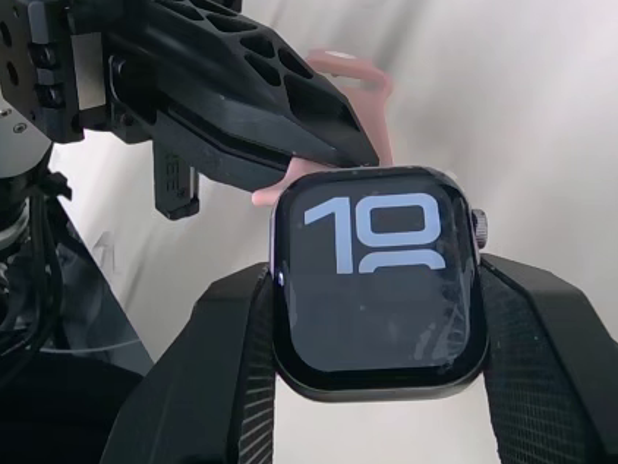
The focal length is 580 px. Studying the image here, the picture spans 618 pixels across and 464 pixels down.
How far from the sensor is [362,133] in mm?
126

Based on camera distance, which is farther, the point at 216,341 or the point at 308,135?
the point at 308,135

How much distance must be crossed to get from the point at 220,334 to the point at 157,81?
0.079 meters

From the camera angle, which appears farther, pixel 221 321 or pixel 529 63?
pixel 529 63

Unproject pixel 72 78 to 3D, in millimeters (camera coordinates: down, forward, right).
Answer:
(-36, 134, -56)

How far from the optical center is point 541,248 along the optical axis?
0.176m

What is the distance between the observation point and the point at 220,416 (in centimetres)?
6.2

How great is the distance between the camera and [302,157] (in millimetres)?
117

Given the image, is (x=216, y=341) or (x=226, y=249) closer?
(x=216, y=341)

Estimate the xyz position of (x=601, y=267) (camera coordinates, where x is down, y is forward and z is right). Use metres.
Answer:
(0.010, 0.163, 0.084)

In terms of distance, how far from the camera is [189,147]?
134 millimetres

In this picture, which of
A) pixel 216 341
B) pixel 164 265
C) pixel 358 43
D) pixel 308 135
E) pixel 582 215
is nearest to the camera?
pixel 216 341

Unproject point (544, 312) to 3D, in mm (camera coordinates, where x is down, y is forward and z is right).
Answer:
(10, 72, 30)

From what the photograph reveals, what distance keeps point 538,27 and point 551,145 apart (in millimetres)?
43

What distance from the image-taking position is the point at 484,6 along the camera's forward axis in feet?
0.685

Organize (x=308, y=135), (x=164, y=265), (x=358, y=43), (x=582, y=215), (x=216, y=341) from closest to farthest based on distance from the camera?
(x=216, y=341)
(x=308, y=135)
(x=582, y=215)
(x=358, y=43)
(x=164, y=265)

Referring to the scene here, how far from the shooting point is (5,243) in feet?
0.921

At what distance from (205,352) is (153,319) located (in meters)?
0.276

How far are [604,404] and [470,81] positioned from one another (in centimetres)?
16.6

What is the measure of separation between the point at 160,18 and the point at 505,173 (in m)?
0.120

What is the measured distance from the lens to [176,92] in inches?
5.11

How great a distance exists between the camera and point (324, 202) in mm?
101
